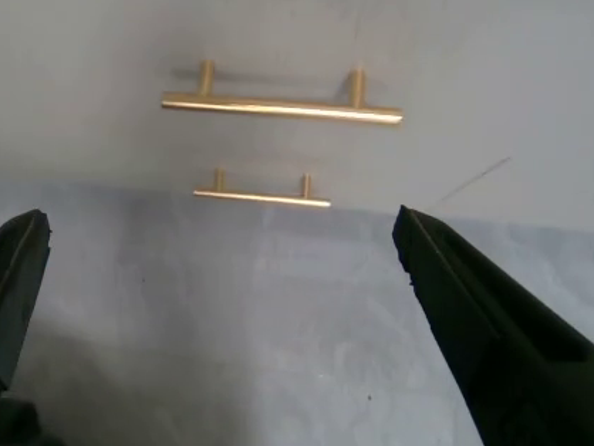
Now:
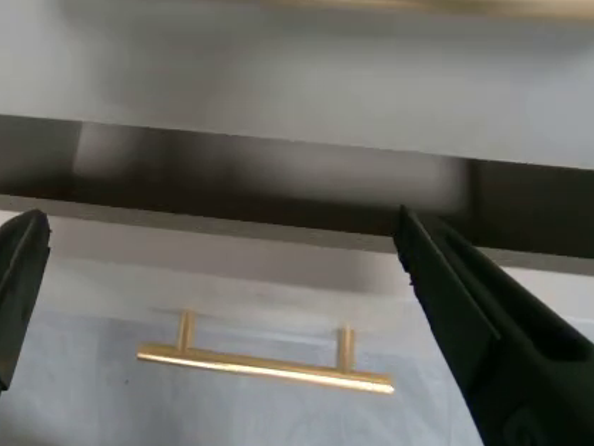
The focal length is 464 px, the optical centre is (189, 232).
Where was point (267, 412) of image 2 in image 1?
[280, 307]
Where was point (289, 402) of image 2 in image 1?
[301, 298]
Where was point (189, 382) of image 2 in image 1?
[204, 281]
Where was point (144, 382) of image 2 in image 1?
[160, 281]
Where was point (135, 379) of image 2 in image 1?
[152, 279]
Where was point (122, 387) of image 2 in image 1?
[140, 286]
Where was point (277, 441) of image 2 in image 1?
[290, 333]
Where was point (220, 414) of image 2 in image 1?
[235, 309]
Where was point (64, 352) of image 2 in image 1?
[83, 256]
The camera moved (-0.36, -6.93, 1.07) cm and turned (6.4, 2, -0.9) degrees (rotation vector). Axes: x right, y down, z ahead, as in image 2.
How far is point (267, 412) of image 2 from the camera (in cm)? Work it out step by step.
In image 1: (280, 307)
Lens distortion: small
With the camera's turn undone = (280, 307) rotated by (-6.4, -2, 0.9) degrees = (264, 362)
Disparity in y = 362 - 412 = -50 px
Pixels from centre = 362 - 232 = 130 px
Depth = (focal length · move down - pixels from centre · move ahead) / disparity = (464 · (-6.93) - 130 · 1.07) / (-50) = (-3215.52 - 139.1) / (-50) = -3354.62 / (-50) = 67.1 cm
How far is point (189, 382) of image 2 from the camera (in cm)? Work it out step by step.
In image 1: (204, 281)
Lens distortion: small
With the camera's turn undone = (204, 281) rotated by (-6.4, -2, 0.9) degrees = (187, 334)
Disparity in y = 334 - 382 = -48 px
Pixels from centre = 334 - 232 = 102 px
Depth = (focal length · move down - pixels from centre · move ahead) / disparity = (464 · (-6.93) - 102 · 1.07) / (-48) = (-3215.52 - 109.14) / (-48) = -3324.66 / (-48) = 69.3 cm
